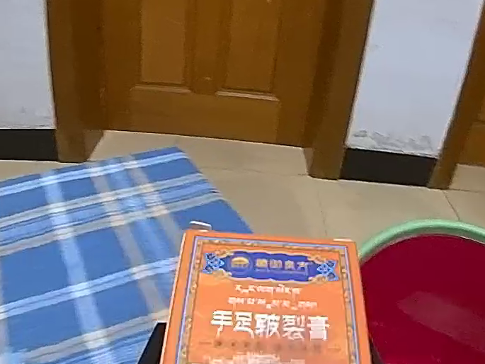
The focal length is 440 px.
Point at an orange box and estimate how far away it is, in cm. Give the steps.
Location: (265, 356)
Edges: (165, 340), (368, 355)
Size in pixels = √((368 - 165)² + (355 - 340)²) = 204 px
True size ≈ 4.1 cm
Depth = focal length · true size / size in pixels = 440 · 4.1 / 204 = 8.8 cm
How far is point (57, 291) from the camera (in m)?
0.281
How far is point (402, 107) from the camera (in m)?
1.334
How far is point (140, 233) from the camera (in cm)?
34.1
